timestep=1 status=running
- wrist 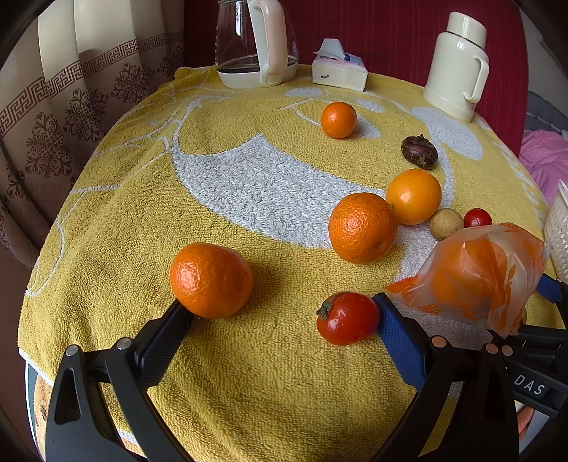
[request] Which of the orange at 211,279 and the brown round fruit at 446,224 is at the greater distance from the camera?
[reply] the brown round fruit
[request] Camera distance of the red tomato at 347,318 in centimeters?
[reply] 8.5 centimetres
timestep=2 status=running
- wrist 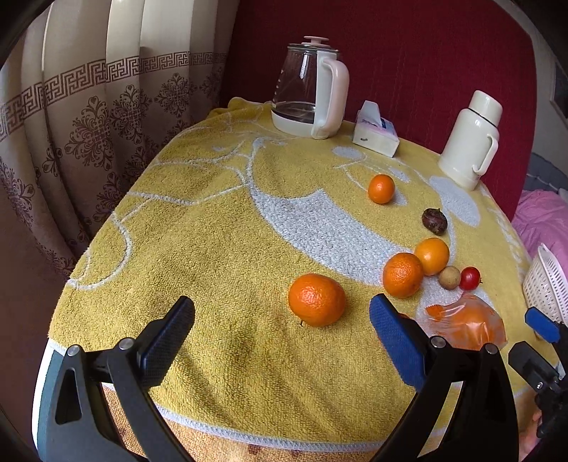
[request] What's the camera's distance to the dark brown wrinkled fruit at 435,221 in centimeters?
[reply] 23.2 centimetres
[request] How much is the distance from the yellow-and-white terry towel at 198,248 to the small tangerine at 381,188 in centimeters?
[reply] 22.0 centimetres
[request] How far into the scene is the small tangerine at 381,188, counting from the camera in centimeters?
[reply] 24.9 centimetres
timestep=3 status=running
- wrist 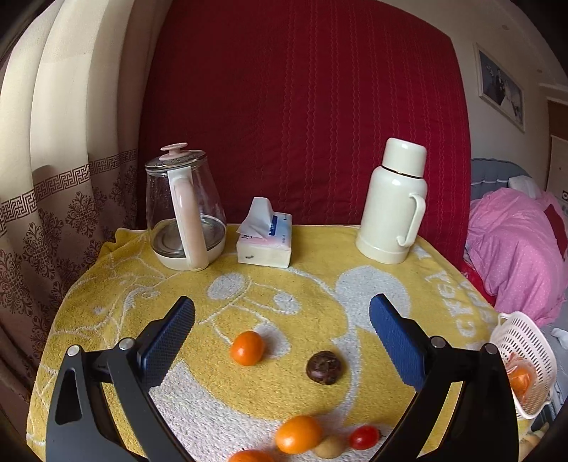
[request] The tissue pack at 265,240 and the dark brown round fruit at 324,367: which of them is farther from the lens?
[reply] the tissue pack
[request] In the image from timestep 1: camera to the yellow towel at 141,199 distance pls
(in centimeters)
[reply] 15.7 centimetres
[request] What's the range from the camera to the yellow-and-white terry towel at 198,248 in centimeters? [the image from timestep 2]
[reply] 18.1 centimetres
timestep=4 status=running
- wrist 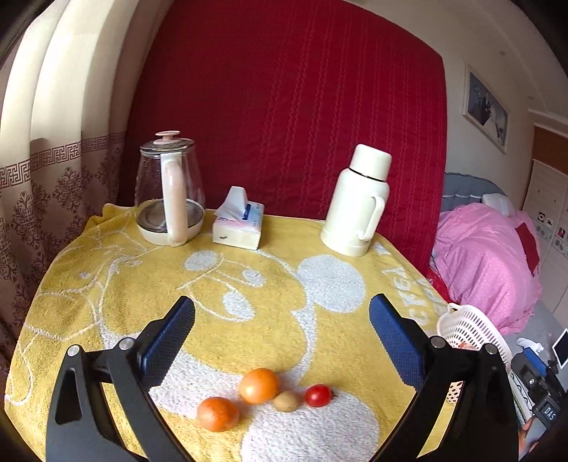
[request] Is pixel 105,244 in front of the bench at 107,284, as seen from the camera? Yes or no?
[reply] no
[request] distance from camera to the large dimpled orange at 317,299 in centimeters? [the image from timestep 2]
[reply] 13.0 centimetres
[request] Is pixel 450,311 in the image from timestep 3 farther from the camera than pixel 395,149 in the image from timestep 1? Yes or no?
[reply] yes
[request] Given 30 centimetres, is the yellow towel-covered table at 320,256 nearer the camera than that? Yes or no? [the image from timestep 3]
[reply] no
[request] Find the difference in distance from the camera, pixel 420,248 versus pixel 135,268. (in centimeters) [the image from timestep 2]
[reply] 3.5 centimetres
